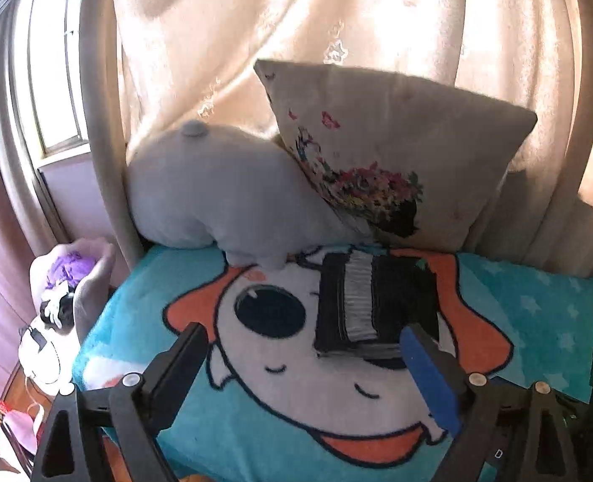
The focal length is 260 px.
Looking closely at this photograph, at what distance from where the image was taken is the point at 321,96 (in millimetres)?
279

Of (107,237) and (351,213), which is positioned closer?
(351,213)

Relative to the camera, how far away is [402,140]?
0.925 ft

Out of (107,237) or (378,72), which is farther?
(107,237)

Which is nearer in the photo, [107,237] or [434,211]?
[434,211]

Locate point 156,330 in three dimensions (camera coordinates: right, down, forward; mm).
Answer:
(-204, 127, 320)

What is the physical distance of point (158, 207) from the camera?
392 millimetres

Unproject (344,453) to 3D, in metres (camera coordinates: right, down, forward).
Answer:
(0.049, 0.221, 0.198)

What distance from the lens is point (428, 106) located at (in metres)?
0.24

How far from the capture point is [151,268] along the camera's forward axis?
416 mm

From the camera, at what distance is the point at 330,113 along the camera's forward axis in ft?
0.96

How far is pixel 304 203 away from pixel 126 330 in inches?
13.50

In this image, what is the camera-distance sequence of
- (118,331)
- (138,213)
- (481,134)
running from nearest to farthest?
(481,134), (118,331), (138,213)

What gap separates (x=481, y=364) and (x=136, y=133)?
27.53 inches

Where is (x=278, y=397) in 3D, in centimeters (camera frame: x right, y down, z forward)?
(-2.2, 17.7, 25.5)

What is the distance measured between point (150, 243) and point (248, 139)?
1.009 feet

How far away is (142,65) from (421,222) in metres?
0.51

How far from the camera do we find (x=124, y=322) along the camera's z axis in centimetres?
32.5

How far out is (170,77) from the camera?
31.0cm

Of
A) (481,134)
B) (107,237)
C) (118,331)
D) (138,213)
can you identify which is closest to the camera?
(481,134)

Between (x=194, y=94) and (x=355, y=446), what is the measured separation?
0.55 m

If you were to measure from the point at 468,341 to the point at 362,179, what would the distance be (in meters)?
0.28

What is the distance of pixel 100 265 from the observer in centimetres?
69.5
